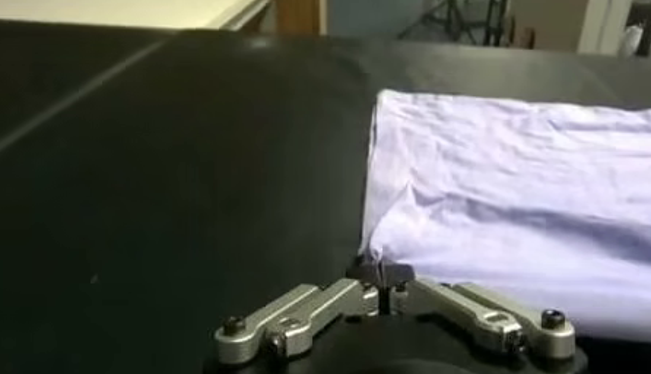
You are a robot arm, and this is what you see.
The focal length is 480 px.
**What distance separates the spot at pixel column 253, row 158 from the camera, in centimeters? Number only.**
36.8

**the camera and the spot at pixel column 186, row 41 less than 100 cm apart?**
Yes.

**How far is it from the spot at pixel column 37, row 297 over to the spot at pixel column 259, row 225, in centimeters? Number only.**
11.9

